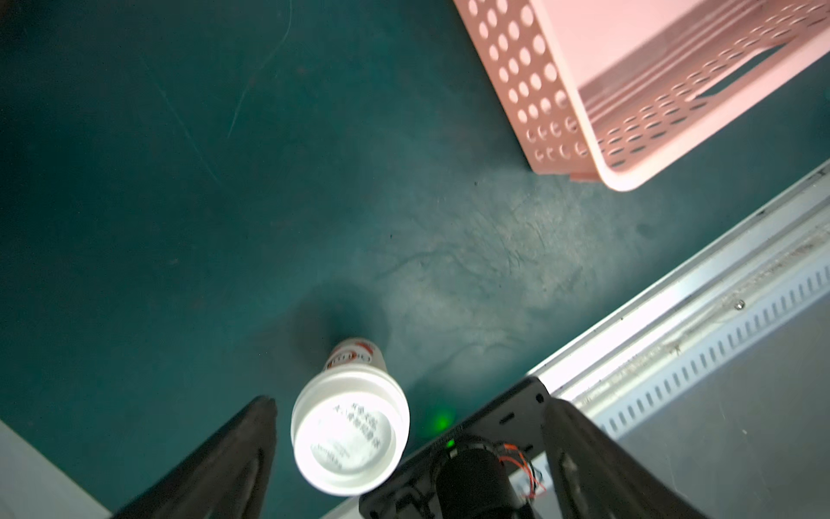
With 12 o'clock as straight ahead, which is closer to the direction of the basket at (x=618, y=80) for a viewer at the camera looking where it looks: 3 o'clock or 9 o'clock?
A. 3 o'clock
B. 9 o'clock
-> A.
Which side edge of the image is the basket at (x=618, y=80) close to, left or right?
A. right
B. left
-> A.
